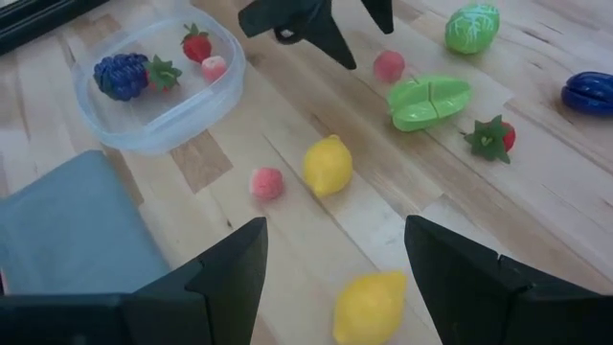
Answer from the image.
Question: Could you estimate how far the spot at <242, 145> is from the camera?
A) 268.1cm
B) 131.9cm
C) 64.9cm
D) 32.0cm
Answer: D

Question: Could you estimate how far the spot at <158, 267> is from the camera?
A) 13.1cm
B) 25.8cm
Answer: B

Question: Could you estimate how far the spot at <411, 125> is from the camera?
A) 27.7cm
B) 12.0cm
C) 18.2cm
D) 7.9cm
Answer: A

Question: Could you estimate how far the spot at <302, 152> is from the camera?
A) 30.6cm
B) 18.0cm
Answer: A

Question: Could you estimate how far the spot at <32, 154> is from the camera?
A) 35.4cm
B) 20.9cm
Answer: A

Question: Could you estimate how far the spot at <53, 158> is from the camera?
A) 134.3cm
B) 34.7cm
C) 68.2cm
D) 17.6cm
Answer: B

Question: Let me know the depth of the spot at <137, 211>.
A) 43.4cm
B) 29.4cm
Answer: B

